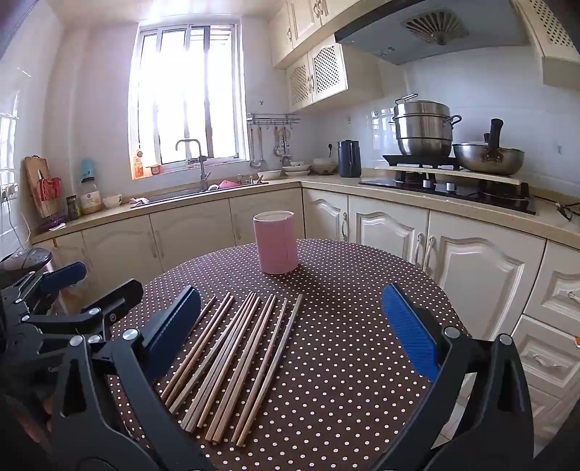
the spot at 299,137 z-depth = 1.86 meters.
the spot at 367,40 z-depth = 0.80 meters.
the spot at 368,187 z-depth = 0.86 meters.
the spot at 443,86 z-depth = 0.85 meters.
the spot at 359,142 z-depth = 1.59 meters.
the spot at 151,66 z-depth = 1.24 meters.
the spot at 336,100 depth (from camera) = 1.39 meters.
